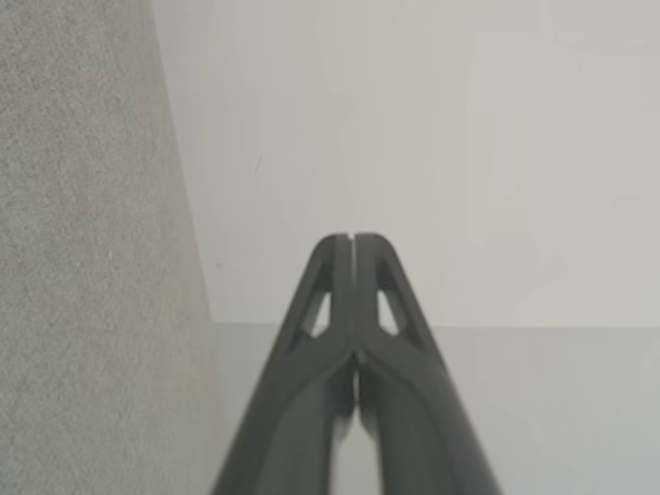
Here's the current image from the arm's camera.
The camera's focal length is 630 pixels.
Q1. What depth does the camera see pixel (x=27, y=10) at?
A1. It's about 245 mm away.

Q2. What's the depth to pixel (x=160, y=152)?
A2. I'd estimate 415 mm.

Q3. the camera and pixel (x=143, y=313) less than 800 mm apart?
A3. Yep.

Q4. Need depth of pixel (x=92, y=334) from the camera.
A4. Somewhere near 309 mm.

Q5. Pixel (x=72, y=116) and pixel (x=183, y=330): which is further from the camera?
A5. Pixel (x=183, y=330) is farther.

